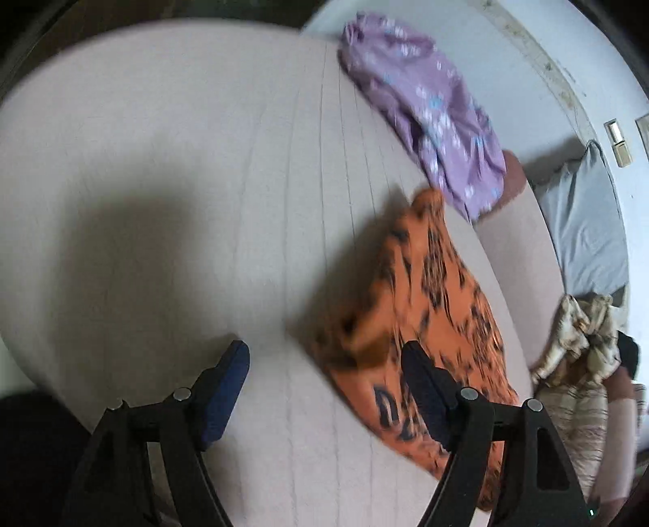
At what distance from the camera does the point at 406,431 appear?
132 mm
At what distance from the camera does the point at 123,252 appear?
89 mm
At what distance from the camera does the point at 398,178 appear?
301 mm
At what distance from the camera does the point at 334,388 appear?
143 mm
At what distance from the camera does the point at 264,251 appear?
141 mm
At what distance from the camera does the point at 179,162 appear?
120 mm
